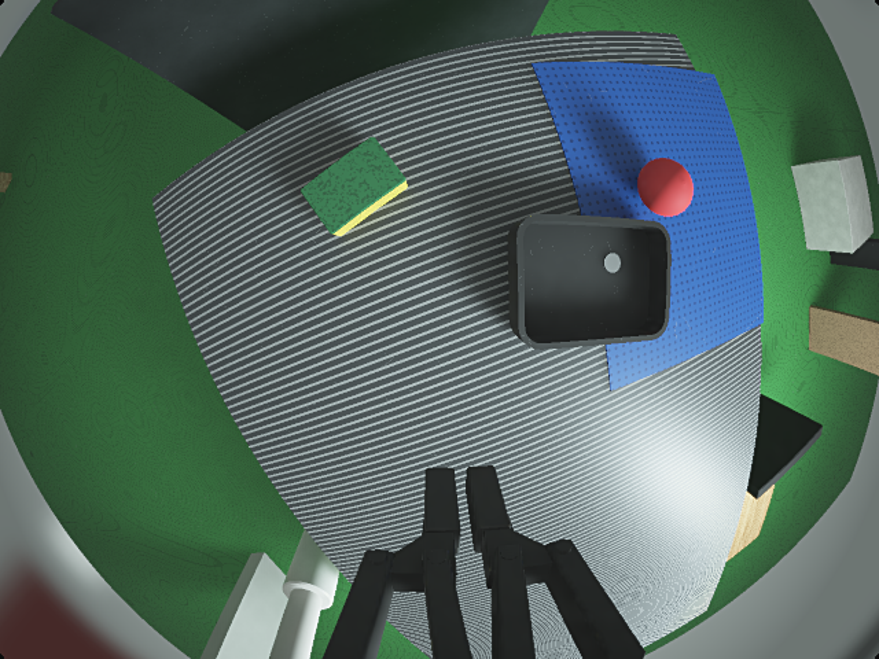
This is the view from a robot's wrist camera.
Question: How far must the jaws travel forward to reach the level of the tray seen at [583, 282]?
Answer: The tray: 245 mm.

Question: do i go right to grab the tray?
Answer: yes

Question: Compute the distance along the gripper's forward axis from the finger tips to the sponge.
Answer: About 214 mm.

Question: Up or down, and how much, to bring the fingers in line with the ball in the wrist camera picture?
Answer: The ball is 155 mm up.

Question: On which side, left or right, of the fingers is the coin?
Answer: I'd say right.

Question: Robot, how far forward along the gripper's pointing direction is the coin from your fingertips?
Answer: 245 mm along the approach axis.

Question: lateral/vertical alignment correction for the sponge
Answer: 80 mm to the left and 137 mm up, then it's aligned.

